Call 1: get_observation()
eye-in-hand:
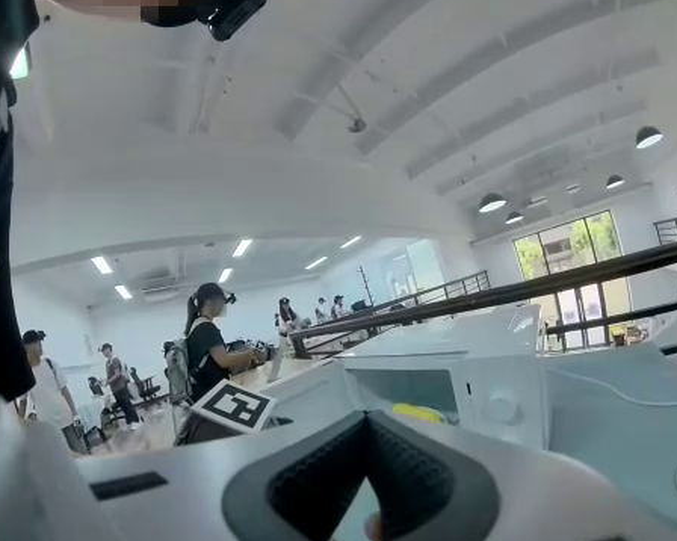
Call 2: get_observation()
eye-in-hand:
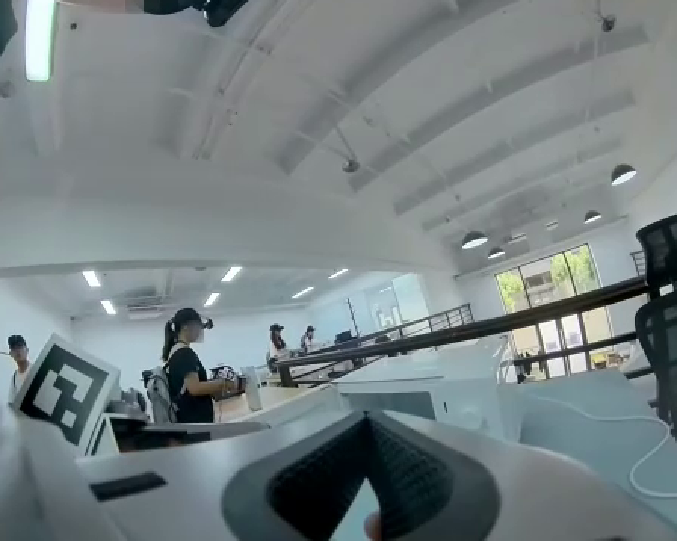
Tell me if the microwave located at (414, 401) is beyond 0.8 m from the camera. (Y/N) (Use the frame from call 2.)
N.

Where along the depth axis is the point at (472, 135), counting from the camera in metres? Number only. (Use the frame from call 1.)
3.5

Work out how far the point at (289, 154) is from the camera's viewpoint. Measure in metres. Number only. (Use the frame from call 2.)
3.1

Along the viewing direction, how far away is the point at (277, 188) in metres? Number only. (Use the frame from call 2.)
3.3

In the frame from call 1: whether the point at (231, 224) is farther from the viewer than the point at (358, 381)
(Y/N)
Y.

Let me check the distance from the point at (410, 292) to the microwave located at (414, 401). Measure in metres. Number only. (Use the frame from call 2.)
4.9

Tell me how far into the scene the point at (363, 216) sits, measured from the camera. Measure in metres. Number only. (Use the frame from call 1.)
3.7

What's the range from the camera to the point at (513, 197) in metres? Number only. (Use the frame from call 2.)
4.5

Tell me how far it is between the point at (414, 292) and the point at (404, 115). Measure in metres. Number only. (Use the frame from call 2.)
3.6

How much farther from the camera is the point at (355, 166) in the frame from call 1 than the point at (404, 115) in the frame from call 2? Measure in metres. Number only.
1.0

